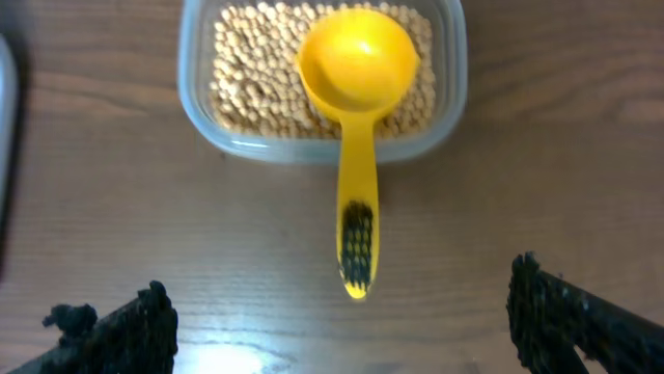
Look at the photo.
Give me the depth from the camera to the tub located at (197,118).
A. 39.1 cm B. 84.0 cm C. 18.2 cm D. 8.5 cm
C
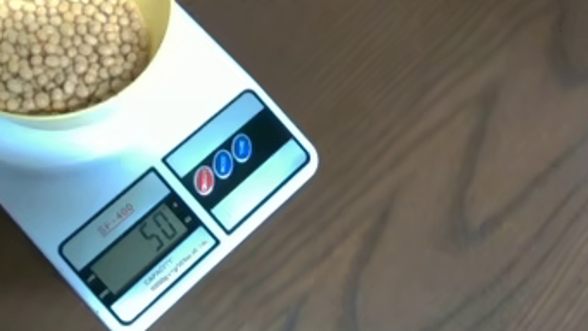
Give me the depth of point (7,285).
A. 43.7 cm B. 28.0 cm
B
